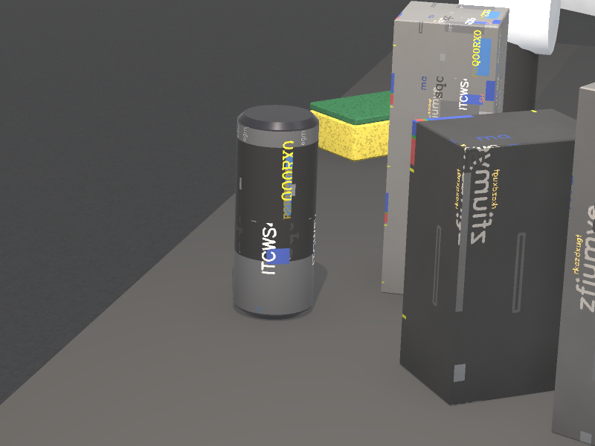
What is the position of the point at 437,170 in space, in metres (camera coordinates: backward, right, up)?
(-1.047, 0.081, 0.030)

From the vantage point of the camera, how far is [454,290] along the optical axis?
1.042 meters

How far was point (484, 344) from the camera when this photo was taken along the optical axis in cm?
105.8

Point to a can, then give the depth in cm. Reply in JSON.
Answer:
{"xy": [275, 211], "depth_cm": 116.0}

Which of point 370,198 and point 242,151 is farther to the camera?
point 370,198

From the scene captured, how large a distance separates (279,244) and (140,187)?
96.89 inches

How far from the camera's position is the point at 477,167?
1019 millimetres

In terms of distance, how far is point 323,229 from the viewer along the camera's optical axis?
137.2cm

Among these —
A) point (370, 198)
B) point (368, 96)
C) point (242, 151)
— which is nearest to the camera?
point (242, 151)

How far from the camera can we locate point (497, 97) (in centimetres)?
120.7

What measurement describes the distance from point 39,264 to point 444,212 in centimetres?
217.7

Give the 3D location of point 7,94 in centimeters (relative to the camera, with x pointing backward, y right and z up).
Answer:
(-429.3, -68.9, 30.5)

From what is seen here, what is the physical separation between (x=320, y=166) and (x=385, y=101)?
0.105 m

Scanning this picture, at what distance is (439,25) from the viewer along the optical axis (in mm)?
1178

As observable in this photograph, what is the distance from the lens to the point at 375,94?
1.623 metres

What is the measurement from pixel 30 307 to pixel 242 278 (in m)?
1.814

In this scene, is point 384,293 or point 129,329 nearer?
point 129,329

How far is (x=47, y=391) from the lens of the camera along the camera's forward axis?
1.063 metres
